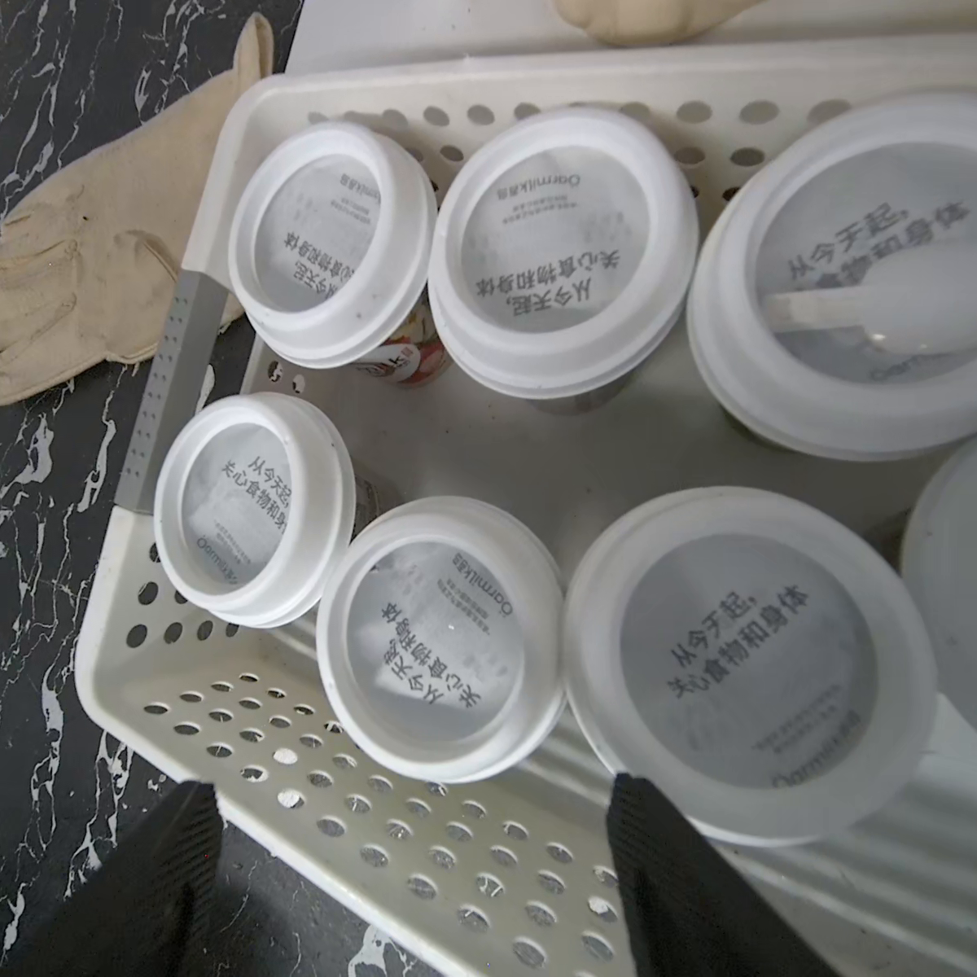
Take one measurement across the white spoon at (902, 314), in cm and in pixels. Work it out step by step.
Actual size ≈ 2.1 cm
Endpoints: (897, 252), (906, 354)
Size in pixels = √((906 − 897)² + (354 − 252)²) = 102 px
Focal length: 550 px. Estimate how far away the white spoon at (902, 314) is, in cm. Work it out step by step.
Distance from the camera = focal length × actual size / size in pixels = 550 × 2.1 / 102 = 11.3 cm
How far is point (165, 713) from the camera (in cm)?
18.7
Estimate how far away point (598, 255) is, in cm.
14.4
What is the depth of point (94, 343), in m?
0.32
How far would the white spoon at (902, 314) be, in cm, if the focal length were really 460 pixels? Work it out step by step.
Distance from the camera = focal length × actual size / size in pixels = 460 × 2.1 / 102 = 9.5 cm
